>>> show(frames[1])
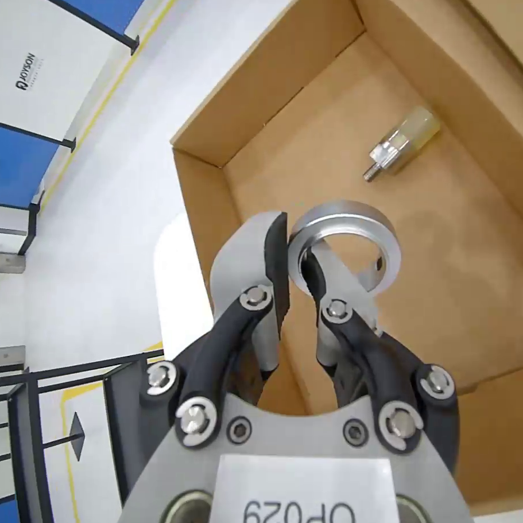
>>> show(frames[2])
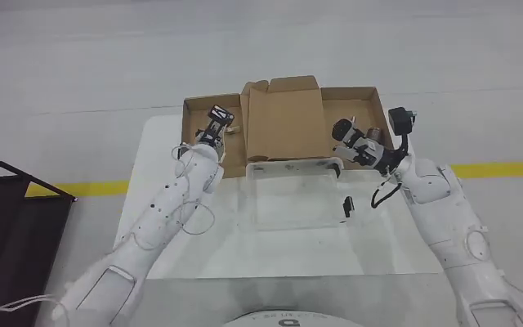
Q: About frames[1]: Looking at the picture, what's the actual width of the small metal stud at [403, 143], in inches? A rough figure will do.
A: 1 inch
